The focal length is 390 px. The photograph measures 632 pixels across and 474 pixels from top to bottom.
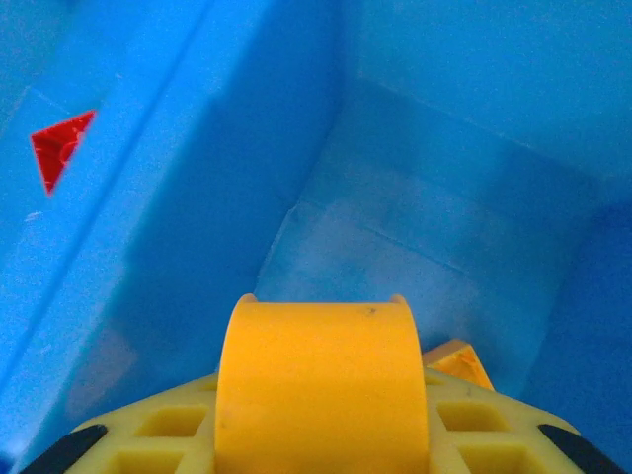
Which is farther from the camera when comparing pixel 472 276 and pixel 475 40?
pixel 472 276

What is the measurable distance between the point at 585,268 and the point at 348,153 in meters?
0.115

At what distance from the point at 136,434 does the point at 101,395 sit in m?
0.027

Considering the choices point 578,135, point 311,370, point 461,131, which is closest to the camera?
point 311,370

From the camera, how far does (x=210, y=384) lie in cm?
8.0

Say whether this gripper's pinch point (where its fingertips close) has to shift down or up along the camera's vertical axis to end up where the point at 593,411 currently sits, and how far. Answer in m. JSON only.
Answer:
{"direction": "down", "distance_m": 0.022}

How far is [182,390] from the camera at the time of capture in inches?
3.02

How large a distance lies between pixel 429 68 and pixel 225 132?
110 mm

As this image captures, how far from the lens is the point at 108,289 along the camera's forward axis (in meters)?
0.073

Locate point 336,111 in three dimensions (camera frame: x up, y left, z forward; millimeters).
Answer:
(59, -9, 181)

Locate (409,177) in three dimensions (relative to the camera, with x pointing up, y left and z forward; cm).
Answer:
(2.8, -4.3, 18.2)

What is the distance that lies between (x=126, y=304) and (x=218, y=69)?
2.04 inches

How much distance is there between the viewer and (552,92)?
0.466 feet

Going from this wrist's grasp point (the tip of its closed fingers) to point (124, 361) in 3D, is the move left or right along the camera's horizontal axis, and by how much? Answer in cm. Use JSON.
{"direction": "left", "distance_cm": 4.5}

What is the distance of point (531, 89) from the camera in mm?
146

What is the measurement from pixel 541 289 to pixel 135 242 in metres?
0.170

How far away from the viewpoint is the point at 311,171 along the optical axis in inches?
7.25

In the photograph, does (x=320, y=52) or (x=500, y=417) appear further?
(x=320, y=52)

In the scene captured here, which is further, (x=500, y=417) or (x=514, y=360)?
(x=514, y=360)

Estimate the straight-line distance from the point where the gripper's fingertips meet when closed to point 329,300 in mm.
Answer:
84

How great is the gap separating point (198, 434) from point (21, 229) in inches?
7.25

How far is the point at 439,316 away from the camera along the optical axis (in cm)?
17.3

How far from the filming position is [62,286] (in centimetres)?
7.3

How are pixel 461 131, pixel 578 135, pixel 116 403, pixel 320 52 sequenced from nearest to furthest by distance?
1. pixel 116 403
2. pixel 320 52
3. pixel 578 135
4. pixel 461 131

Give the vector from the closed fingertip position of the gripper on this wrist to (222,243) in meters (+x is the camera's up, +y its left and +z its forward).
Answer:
(0.034, 0.030, 0.023)

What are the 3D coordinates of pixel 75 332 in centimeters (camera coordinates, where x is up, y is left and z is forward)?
(-1.8, 4.5, 7.2)

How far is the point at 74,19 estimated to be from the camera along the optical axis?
0.662 ft
